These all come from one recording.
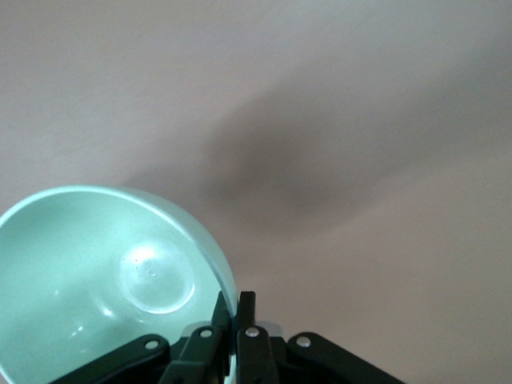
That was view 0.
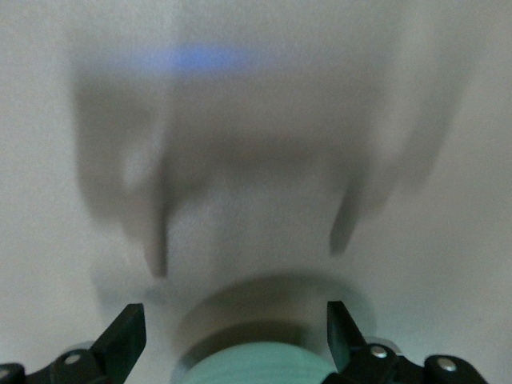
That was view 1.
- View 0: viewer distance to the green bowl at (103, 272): 18.4 cm
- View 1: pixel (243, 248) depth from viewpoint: 16.1 cm
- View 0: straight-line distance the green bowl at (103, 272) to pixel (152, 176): 12.1 cm
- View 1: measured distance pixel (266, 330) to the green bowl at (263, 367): 3.2 cm
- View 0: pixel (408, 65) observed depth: 23.9 cm
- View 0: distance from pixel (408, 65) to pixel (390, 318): 25.9 cm
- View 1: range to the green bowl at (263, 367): 16.3 cm
